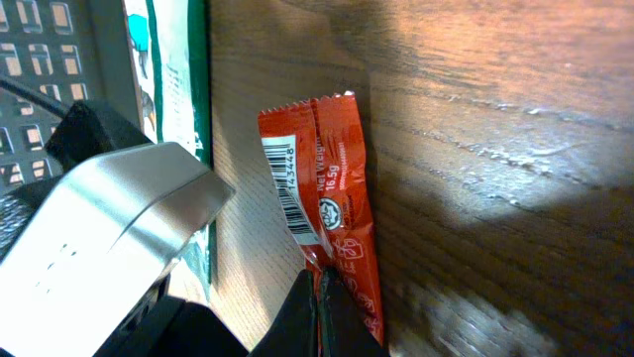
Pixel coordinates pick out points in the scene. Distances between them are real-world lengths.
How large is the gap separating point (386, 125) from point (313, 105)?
0.71 inches

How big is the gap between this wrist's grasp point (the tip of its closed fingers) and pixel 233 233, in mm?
89

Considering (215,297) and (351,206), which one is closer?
(351,206)

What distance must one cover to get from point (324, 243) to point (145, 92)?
0.201m

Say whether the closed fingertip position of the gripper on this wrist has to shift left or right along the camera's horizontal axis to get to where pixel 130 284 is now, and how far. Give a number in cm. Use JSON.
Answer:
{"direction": "left", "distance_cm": 3.4}

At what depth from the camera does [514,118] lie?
5.1 cm

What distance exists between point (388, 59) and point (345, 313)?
0.054 m

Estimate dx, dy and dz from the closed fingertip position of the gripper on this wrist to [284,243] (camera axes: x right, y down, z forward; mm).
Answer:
(-11, -9, 30)

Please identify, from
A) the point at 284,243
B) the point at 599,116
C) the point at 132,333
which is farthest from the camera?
the point at 284,243

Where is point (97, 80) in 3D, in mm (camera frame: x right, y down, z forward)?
(-226, -101, 333)

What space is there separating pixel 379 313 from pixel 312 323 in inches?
1.04

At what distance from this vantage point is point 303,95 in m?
0.096

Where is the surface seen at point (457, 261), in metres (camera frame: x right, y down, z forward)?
(0.029, 0.017, 0.064)

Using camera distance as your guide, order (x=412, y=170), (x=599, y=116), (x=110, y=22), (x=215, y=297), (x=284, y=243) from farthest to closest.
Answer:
(x=110, y=22), (x=215, y=297), (x=284, y=243), (x=412, y=170), (x=599, y=116)

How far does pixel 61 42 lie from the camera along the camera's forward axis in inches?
11.90

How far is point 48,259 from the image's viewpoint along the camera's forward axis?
6.0 cm

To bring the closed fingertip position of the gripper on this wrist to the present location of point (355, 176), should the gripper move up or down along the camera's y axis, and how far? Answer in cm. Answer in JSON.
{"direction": "up", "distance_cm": 3.5}

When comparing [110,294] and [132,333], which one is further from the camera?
[132,333]

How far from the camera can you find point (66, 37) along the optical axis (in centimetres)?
30.3

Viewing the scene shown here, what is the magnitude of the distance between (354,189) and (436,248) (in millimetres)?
23

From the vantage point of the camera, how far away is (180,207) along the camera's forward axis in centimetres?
6.5

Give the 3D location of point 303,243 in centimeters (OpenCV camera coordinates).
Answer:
(-0.3, 1.8, 8.9)

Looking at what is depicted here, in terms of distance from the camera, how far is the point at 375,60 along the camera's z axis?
7.1cm

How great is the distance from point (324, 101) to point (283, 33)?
0.120ft

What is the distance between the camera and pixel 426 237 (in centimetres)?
6.9

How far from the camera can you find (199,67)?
15.1 cm

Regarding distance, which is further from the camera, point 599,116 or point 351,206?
point 351,206
